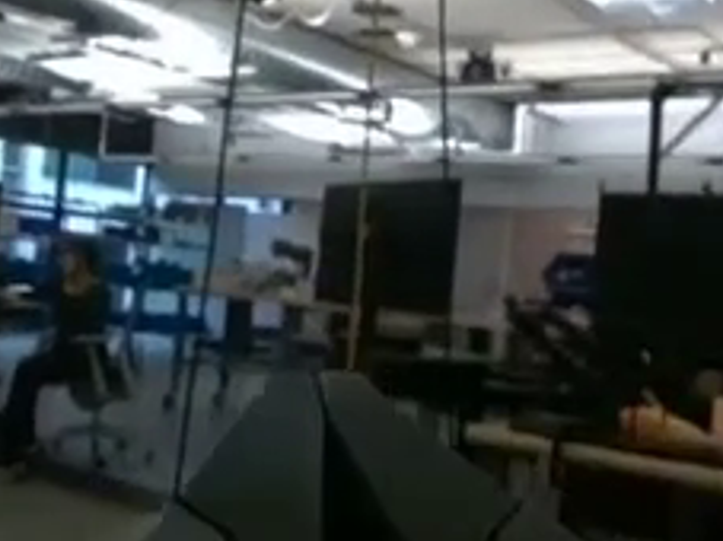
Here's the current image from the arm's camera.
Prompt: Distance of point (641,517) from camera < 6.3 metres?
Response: Yes.

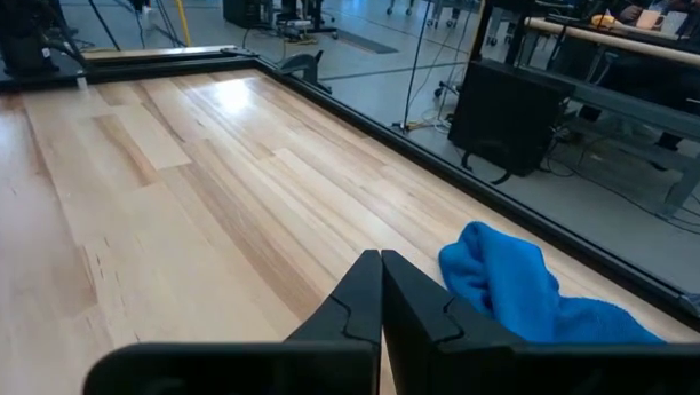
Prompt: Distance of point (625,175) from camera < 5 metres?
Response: Yes.

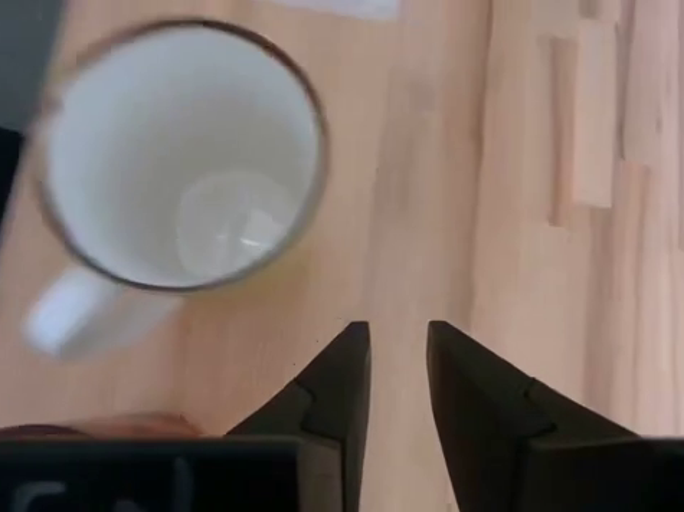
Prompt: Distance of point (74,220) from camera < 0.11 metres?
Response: No.

